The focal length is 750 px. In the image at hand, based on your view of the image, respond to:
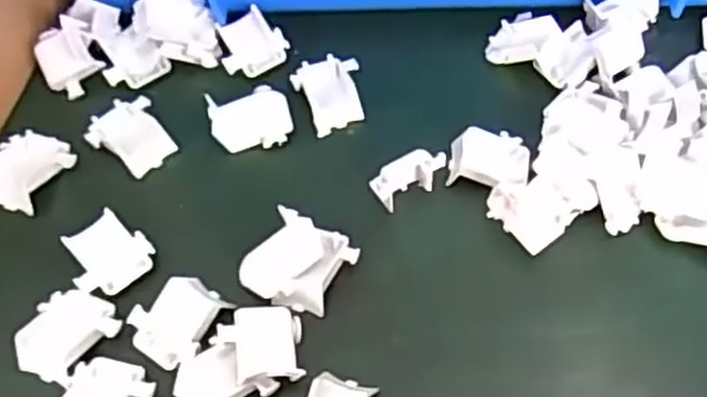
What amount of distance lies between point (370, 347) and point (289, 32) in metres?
0.15

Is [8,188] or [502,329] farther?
[8,188]

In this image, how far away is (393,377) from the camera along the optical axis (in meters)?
0.28

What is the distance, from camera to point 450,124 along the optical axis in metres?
0.33

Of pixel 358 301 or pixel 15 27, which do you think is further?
pixel 15 27

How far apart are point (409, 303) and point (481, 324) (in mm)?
29

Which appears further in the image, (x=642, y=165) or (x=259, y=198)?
(x=259, y=198)

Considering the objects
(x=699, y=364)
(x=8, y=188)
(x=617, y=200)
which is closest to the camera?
(x=699, y=364)

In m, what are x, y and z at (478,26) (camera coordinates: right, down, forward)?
(0.059, -0.081, 0.350)

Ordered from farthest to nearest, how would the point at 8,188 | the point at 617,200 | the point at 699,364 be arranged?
the point at 8,188
the point at 617,200
the point at 699,364

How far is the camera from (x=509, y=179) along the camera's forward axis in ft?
1.01

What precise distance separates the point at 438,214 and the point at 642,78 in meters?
0.11

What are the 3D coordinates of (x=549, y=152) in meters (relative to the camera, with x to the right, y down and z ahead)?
(0.081, -0.019, 0.302)

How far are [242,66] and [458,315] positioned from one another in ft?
0.50

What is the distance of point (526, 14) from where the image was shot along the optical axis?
34.4 cm

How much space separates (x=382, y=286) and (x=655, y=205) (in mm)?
114

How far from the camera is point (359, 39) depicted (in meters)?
0.35

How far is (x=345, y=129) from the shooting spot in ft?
1.09

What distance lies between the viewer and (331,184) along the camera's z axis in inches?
12.69

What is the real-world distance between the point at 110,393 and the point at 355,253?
10.0cm

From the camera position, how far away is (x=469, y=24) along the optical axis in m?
0.35

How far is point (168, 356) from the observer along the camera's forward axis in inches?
11.07

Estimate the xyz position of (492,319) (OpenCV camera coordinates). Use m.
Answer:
(0.054, 0.047, 0.283)
